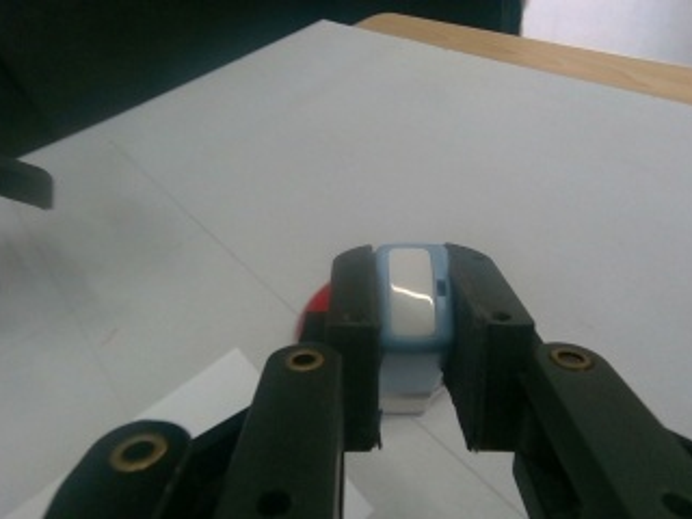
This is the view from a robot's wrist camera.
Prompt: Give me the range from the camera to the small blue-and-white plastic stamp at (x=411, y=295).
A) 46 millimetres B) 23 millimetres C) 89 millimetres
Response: C

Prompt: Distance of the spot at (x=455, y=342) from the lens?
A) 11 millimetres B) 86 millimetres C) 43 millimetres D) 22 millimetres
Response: B

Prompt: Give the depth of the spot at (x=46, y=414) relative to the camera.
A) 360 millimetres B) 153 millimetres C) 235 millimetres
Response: C

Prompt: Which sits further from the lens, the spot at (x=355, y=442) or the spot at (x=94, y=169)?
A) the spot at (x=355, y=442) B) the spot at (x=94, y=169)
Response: B

